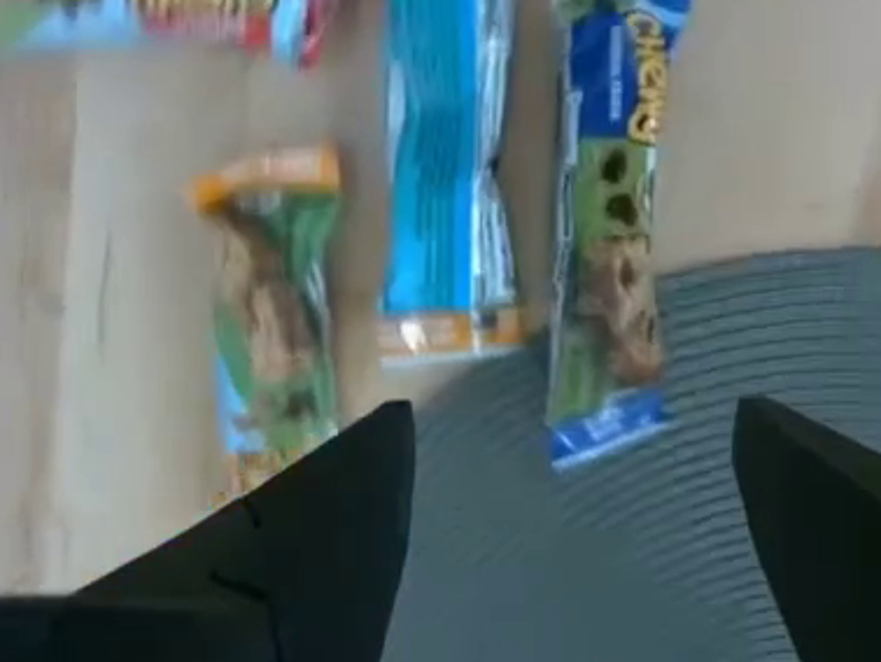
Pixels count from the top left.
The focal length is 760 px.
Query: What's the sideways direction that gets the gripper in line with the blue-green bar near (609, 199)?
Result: Right
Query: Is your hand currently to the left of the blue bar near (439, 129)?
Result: No
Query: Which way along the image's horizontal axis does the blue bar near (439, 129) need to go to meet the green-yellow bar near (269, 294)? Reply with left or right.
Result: Left
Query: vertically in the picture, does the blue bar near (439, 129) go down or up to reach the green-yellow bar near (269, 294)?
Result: Down
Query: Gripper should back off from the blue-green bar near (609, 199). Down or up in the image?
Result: Down
